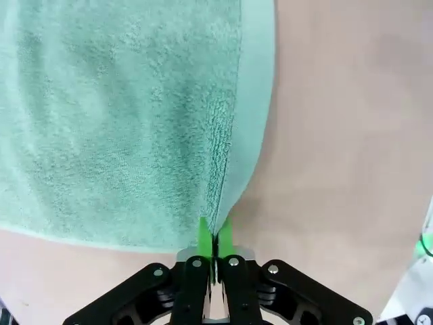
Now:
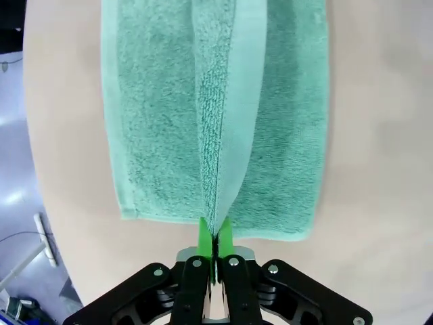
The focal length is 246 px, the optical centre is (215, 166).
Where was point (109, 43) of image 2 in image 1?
out of view
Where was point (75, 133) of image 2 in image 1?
out of view
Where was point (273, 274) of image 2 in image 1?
on the gripper
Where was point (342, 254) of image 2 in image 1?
hidden
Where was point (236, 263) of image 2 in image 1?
on the gripper
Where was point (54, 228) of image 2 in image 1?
out of view
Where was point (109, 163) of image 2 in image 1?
out of view
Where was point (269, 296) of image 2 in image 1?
on the gripper
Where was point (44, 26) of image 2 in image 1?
out of view
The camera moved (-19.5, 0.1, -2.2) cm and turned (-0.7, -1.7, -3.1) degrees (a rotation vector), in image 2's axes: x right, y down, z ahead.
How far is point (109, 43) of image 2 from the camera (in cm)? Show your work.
Same point in image 1: out of view, so can't triangulate
Estimated depth ≈ 17.9 cm
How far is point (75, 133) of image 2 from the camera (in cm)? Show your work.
Same point in image 1: out of view, so can't triangulate
Estimated depth ≈ 21.2 cm
